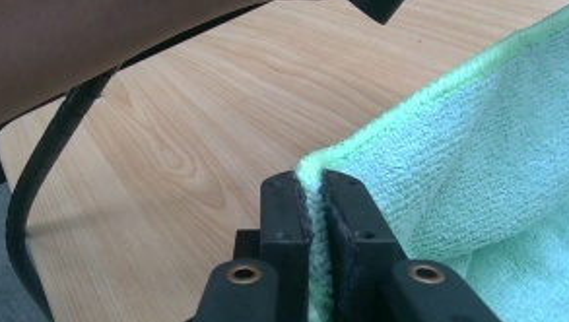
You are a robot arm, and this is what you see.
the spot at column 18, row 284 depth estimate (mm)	1056
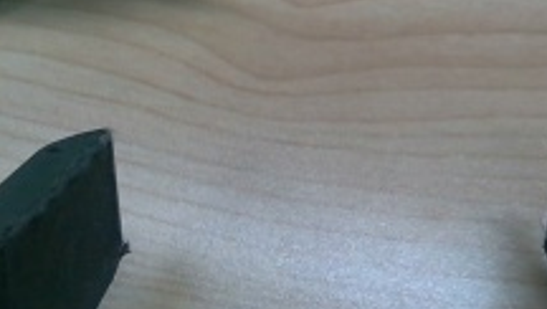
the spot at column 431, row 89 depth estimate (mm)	126
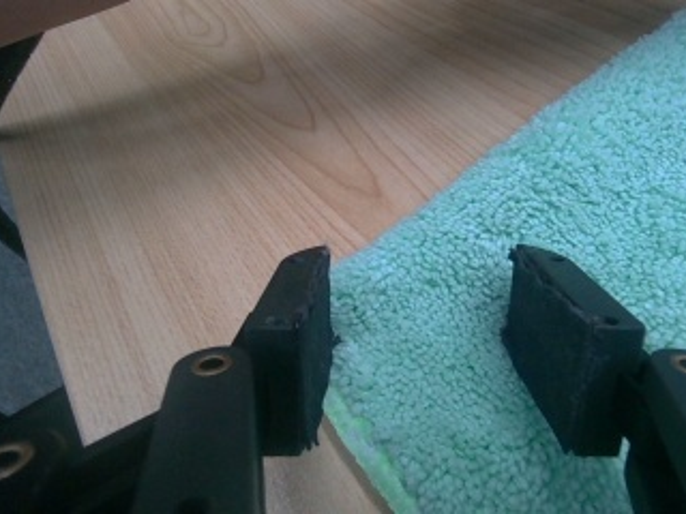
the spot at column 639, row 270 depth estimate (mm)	93
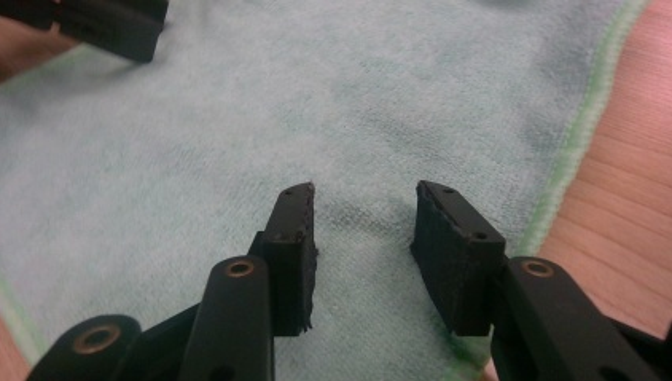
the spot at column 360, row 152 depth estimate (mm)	121
